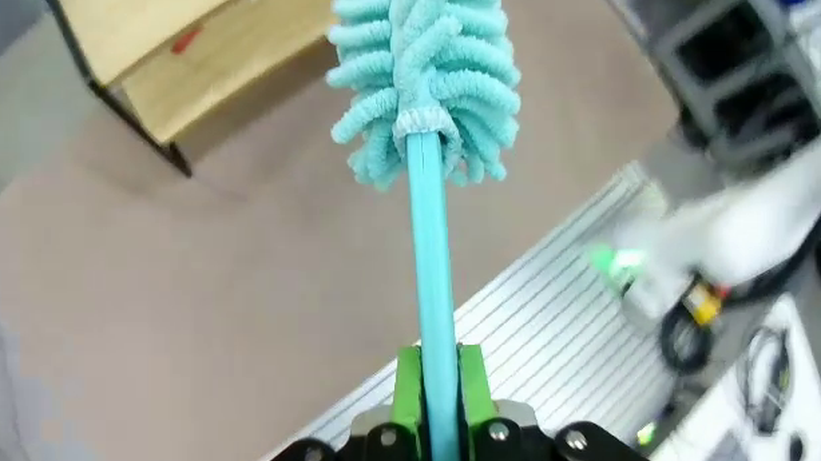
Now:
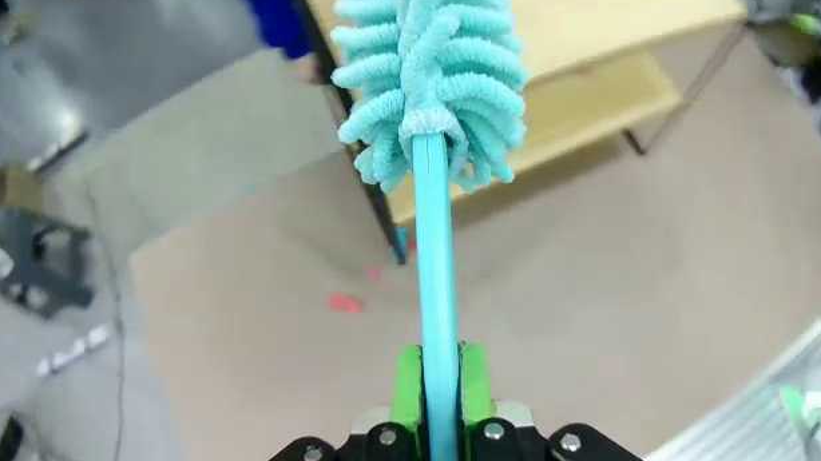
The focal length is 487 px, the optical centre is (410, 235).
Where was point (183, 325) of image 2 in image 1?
[19, 274]
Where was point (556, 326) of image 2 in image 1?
[331, 211]
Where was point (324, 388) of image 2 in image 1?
[140, 302]
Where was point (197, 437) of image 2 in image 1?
[51, 372]
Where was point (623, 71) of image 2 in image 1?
out of view
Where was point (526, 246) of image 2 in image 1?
[294, 142]
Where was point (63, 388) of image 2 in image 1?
out of view
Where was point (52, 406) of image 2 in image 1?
out of view
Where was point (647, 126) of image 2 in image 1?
hidden
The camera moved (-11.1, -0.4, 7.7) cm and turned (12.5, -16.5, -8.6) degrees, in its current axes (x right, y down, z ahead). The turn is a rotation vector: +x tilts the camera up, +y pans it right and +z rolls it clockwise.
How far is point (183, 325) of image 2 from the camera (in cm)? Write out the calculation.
Match in image 1: (19, 274)
Lens distortion: too large to triangulate
Estimated depth ≈ 65.2 cm
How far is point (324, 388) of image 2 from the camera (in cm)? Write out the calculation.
Match in image 1: (140, 302)
Lens distortion: too large to triangulate
Estimated depth ≈ 61.6 cm
